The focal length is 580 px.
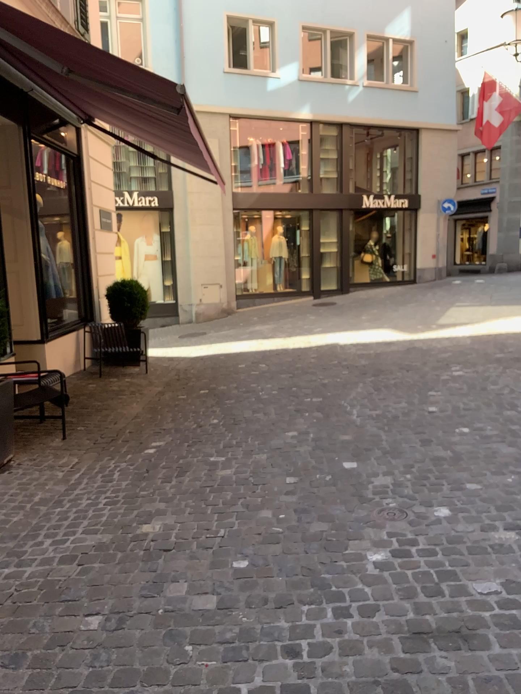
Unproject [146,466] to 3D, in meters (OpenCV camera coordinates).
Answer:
(-0.80, 0.85, 4.04)

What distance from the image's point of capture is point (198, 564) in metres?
2.60

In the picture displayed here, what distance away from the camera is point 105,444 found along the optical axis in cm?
464

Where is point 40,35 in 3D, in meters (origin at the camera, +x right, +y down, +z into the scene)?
(-1.46, -2.05, 3.84)

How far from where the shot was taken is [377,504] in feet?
10.1

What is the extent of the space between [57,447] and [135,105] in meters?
2.75

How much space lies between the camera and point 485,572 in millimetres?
2357

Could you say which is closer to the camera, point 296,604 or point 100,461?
point 296,604

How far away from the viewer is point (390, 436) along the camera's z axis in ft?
13.8

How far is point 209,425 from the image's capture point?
4.94 metres

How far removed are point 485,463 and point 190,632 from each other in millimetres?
2179

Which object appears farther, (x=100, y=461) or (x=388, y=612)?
(x=100, y=461)

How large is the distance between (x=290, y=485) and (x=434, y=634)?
1.51m

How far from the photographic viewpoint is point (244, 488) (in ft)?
11.4

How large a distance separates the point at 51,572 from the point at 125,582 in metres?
0.41

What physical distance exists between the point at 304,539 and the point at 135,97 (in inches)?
134

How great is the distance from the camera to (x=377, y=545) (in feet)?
8.67

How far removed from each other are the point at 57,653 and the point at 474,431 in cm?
311

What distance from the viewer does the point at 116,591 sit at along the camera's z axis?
8.00ft

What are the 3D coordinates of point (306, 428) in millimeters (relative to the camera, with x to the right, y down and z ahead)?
(358, 662, 4605)
